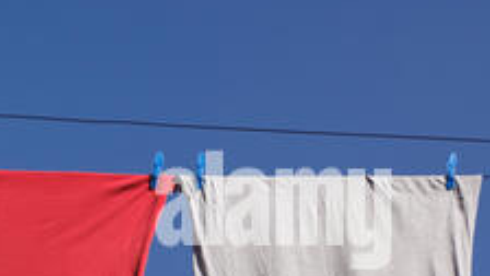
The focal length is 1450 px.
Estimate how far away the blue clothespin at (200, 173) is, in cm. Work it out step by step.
Edges: (201, 151), (200, 188)
Physical span ≈ 20.4 cm
Apparent span = √((201 - 200)² + (188 - 151)²) = 37 px
Depth = focal length × physical span / apparent span = 1450 × 20.4 / 37 = 799.5 cm
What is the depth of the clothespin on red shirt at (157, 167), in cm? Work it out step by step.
Edges: (159, 150), (156, 187)
Physical span ≈ 20.1 cm
Apparent span = √((159 - 156)² + (187 - 150)²) = 37 px
Depth = focal length × physical span / apparent span = 1450 × 20.1 / 37 = 787.7 cm
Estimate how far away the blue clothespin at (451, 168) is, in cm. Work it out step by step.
Edges: (453, 151), (449, 190)
Physical span ≈ 21.9 cm
Apparent span = √((453 - 449)² + (190 - 151)²) = 39 px
Depth = focal length × physical span / apparent span = 1450 × 21.9 / 39 = 814.2 cm
